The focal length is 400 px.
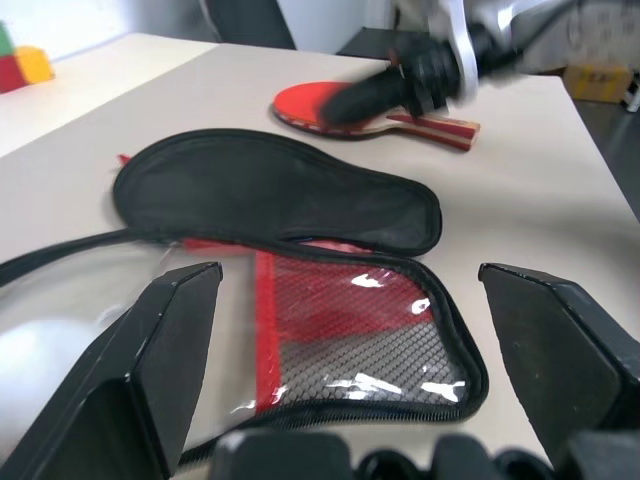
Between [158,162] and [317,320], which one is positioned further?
[158,162]

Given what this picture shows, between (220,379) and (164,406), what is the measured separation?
5.41 inches

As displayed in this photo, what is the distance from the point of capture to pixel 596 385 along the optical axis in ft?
0.21

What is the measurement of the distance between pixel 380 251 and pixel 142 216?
18.0 cm

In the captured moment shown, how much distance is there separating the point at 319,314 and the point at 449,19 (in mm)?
191

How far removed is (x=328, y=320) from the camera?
21.4 cm

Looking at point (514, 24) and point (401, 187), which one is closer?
point (514, 24)

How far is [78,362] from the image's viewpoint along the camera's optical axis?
61 millimetres

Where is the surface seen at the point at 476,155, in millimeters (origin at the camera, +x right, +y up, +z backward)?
(166, 92, -417)

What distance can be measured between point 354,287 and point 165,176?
0.689 feet

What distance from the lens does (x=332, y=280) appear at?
0.24 m

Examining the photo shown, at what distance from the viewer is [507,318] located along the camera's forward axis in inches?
3.59

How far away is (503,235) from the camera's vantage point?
306mm

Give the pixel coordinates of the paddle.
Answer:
(300, 101)

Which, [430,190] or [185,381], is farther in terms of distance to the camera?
[430,190]

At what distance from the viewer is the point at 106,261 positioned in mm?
259

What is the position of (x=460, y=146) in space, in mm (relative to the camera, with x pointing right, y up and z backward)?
(151, 103, -423)

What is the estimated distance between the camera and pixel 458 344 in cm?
19.9
